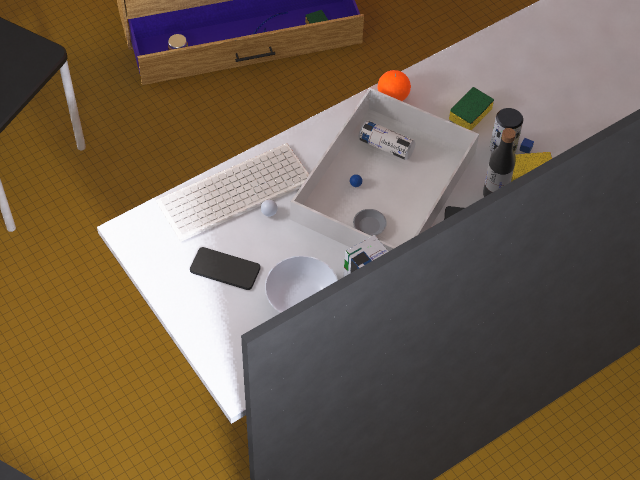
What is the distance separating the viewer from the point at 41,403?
3.641m

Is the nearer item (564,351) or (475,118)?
(475,118)

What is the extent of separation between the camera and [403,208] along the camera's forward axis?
2996 mm

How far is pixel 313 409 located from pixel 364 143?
0.773 metres

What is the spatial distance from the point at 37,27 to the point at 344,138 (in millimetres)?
1824

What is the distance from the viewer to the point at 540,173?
8.019 ft

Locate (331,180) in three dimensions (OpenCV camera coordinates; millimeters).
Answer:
(28, -144, 3038)

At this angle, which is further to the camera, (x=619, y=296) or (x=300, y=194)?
(x=619, y=296)

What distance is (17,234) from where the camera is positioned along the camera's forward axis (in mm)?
3969

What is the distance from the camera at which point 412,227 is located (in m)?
2.965

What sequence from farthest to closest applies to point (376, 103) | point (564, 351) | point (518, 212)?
point (564, 351), point (376, 103), point (518, 212)

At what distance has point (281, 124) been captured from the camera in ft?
13.916

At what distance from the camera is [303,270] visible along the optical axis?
287.3 centimetres

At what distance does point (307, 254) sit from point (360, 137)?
0.350 metres

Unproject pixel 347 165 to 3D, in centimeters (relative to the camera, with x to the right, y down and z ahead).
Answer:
(6.7, -18.2, 306.4)

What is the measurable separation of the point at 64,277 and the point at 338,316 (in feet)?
5.680

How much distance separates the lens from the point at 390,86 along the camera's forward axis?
312.3cm
